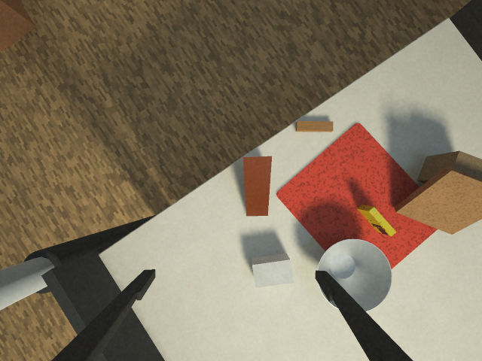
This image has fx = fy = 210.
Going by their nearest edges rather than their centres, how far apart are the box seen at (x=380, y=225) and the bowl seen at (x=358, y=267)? Roughly 3 centimetres
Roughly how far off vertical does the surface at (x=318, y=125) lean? Roughly 90°
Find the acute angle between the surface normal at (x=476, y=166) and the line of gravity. Roughly 0°
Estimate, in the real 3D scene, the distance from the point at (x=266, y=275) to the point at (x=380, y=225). Roughly 23 centimetres
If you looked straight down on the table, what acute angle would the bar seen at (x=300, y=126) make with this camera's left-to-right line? Roughly 1°
